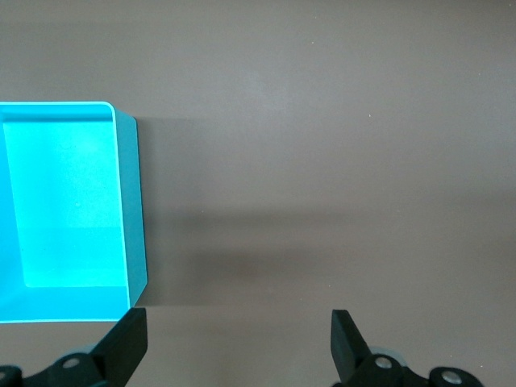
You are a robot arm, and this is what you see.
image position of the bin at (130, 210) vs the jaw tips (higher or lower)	Higher.
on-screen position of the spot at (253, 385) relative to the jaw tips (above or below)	Below.
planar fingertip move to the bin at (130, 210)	19.1 cm to the left and 1.4 cm up.
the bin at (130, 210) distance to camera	48.0 cm.
